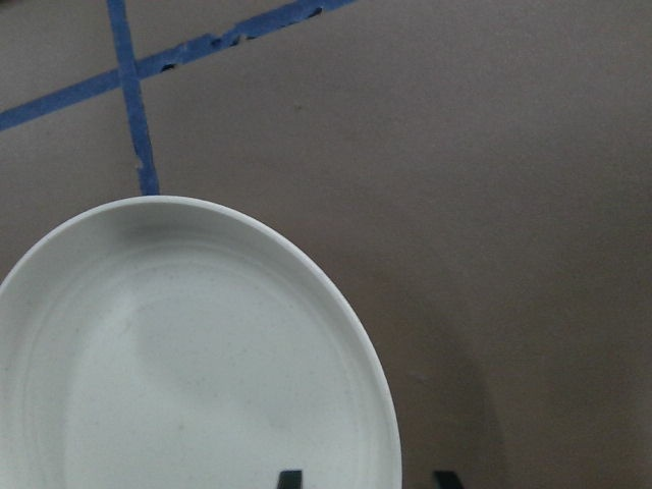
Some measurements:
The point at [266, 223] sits 8.3 in from the camera.
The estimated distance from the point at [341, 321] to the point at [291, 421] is 2.1 in.
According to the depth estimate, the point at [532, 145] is 7.2 in from the camera.
